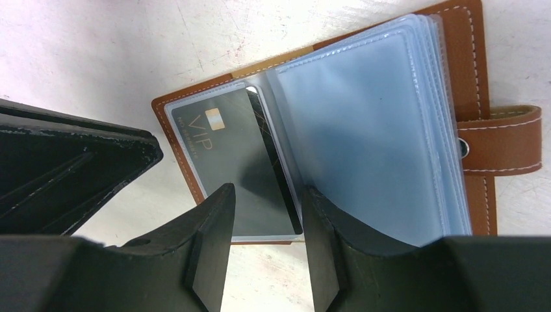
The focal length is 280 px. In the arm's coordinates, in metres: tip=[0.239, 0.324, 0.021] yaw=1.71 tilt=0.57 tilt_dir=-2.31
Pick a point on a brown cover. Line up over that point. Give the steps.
Brown cover: at (460, 12)
Where the gripper would land: (269, 187)
Offset right in the picture ~ 0.070 m
Offset up in the picture ~ 0.084 m
Picture right, in the arm's axes = (cos(yaw), sin(yaw)) = (cos(1.71), sin(1.71)) = (-0.139, 0.990)
Picture up, in the arm's axes = (-sin(yaw), cos(yaw)) = (-0.990, -0.139)
Move = offset right * picture right + offset up * picture up = 0.070 * (-0.139, 0.990) + 0.084 * (-0.990, -0.139) = (-0.093, 0.058) m
Goal = tip + move = (0.239, 0.324) + (-0.093, 0.058) = (0.146, 0.382) m
Length of the move = sqrt((-0.093)**2 + 0.058**2) = 0.110 m
Lined up before moving (within 0.02 m)? 0.110 >= 0.02, so no
